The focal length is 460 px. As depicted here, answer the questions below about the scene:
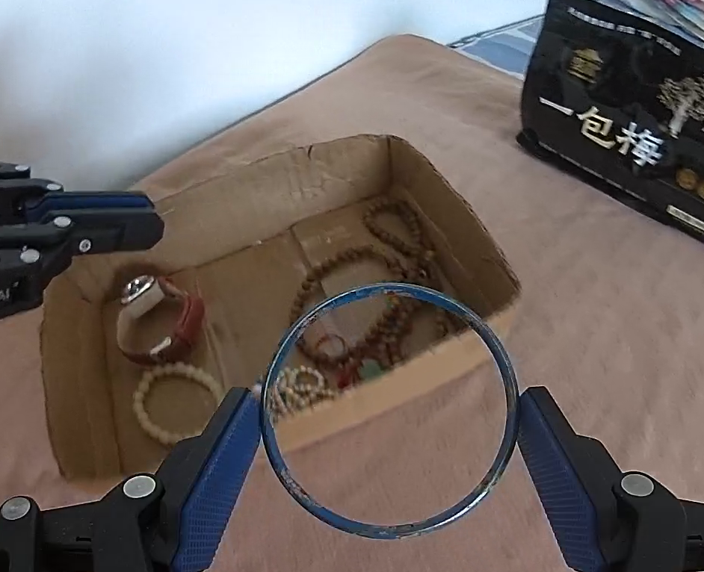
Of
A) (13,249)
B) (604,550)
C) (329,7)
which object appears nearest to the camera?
(604,550)

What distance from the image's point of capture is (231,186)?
300 millimetres

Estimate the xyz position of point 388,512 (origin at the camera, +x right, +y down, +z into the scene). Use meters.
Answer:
(0.017, 0.116, 0.215)

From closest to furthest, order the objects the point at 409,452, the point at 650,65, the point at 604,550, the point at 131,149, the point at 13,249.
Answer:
the point at 604,550 → the point at 13,249 → the point at 409,452 → the point at 650,65 → the point at 131,149

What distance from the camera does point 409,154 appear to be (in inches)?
11.68

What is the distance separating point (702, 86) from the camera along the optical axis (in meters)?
0.241

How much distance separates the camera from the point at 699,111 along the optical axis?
0.253 meters

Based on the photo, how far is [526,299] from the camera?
288 mm

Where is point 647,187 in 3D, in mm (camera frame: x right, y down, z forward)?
(238, -79, 310)

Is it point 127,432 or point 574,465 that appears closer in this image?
point 574,465

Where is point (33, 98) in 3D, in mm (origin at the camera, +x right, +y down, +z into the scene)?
(-280, -157, 304)

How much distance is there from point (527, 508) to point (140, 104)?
17.46 inches

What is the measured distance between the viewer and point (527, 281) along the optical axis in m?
0.297

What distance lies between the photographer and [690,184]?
11.05 inches

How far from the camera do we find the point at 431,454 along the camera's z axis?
0.233 meters

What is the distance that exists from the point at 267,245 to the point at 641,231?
0.968 ft

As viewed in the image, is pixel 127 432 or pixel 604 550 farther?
pixel 127 432

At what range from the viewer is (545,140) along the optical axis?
0.359 metres

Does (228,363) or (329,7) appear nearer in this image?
(228,363)

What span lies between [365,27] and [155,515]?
552mm

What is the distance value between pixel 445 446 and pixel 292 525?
93mm

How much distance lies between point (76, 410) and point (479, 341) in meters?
0.225

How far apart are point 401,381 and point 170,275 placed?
0.196 meters
